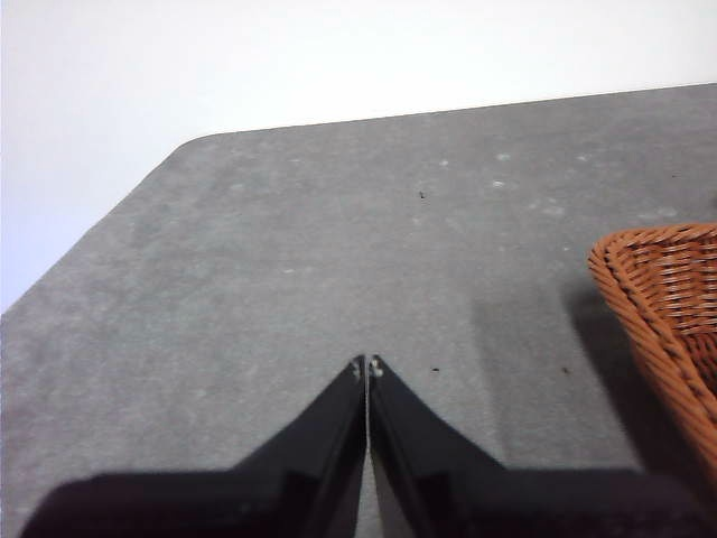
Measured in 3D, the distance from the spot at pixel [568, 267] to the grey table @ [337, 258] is 181 millimeters.
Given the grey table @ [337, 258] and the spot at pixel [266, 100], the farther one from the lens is the spot at pixel [266, 100].
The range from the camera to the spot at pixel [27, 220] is 839 millimeters.
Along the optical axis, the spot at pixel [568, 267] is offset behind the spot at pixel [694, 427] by 197 millimeters.
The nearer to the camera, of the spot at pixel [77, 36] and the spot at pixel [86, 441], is the spot at pixel [86, 441].
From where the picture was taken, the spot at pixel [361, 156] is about 630 millimeters away.
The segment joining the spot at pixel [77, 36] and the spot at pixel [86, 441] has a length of 634 millimeters.
